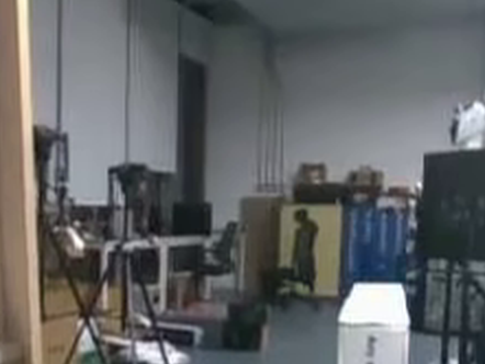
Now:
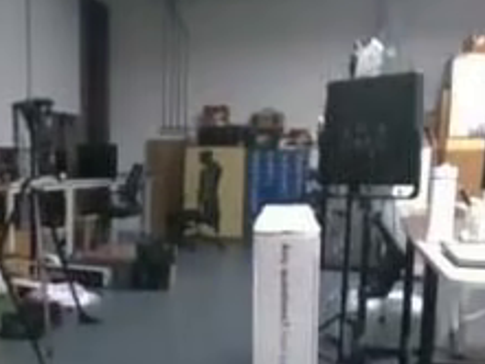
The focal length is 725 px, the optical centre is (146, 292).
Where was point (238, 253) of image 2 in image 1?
[333, 313]
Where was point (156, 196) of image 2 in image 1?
[251, 252]
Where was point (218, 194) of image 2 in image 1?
[313, 252]
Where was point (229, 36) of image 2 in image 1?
[327, 95]
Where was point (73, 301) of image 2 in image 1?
[162, 361]
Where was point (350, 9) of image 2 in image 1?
[453, 67]
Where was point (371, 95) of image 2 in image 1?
[471, 168]
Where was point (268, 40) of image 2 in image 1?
[368, 99]
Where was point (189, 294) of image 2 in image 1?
[281, 357]
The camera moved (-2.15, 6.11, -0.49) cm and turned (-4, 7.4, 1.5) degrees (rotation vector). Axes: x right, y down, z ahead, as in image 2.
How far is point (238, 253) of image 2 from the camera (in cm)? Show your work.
In image 1: (333, 313)
Lens distortion: small
Corrected for the turn = (333, 313) rotated by (4, -7.4, -1.5) degrees = (236, 259)
Disparity in y = 259 - 253 = 6 px, too small to triangulate
Depth by eye ≈ 709.4 cm
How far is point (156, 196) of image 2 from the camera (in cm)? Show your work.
In image 1: (251, 252)
Lens distortion: small
Corrected for the turn = (251, 252) rotated by (4, -7.4, -1.5) degrees = (155, 200)
Disparity in y = 200 - 196 = 4 px, too small to triangulate
Depth by eye ≈ 796.4 cm
